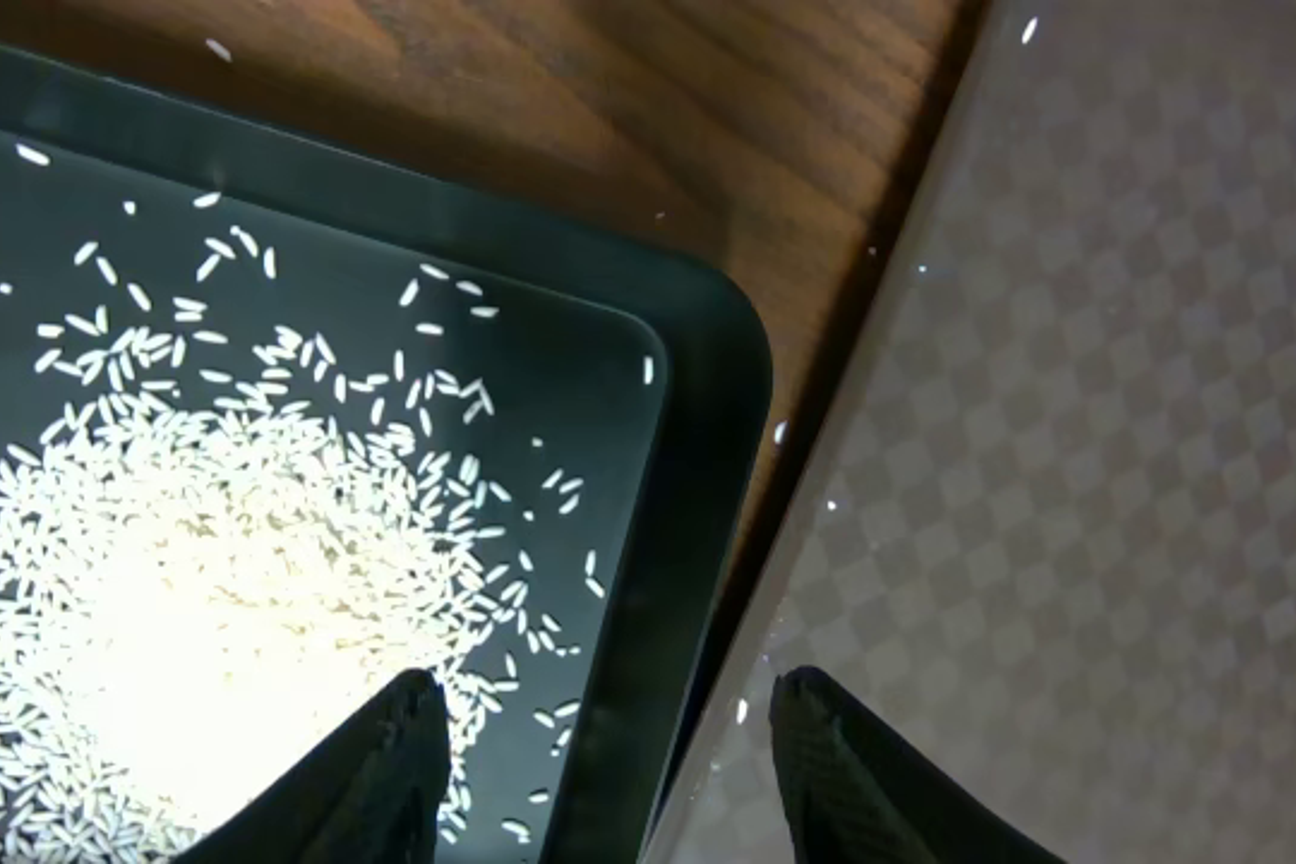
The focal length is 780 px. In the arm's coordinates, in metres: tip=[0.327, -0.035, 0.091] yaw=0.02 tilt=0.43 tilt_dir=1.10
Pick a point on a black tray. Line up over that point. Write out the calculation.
Black tray: pixel (694, 603)
Going straight down, the gripper lands at: (514, 540)
Offset right in the image ≈ 0.040 m
Offset up in the image ≈ -0.011 m
Image right, in the arm's axes = (cos(yaw), sin(yaw)) = (cos(0.02), sin(0.02)) = (1.000, 0.020)
Image up, in the arm's axes = (-sin(yaw), cos(yaw)) = (-0.020, 1.000)
Move = offset right × image right + offset up × image up = 0.040 × (1.000, 0.020) + (-0.011) × (-0.020, 1.000) = (0.040, -0.010) m
Target = tip + move = (0.327, -0.035) + (0.040, -0.010) = (0.367, -0.045) m
Length of the move = √(0.040² + (-0.010)²) = 0.041 m
Lined up to begin with (within 0.02 m)? 0.041 ≥ 0.02, so no
